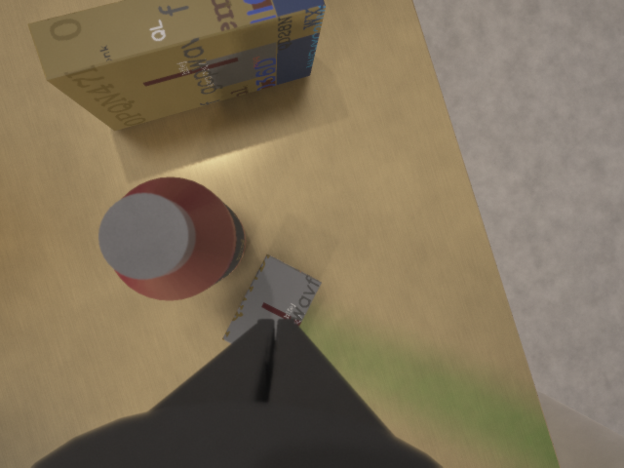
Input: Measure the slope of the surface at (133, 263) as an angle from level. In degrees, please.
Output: 0°
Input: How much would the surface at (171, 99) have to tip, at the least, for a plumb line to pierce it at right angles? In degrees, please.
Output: 90°
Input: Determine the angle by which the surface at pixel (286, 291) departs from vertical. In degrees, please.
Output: 90°
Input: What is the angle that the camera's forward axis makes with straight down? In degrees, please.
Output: 6°
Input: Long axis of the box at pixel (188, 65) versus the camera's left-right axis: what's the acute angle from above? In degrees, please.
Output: 18°
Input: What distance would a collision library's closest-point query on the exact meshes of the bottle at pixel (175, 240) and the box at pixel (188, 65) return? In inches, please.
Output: 2.3 in
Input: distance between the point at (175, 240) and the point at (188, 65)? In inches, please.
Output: 4.4 in
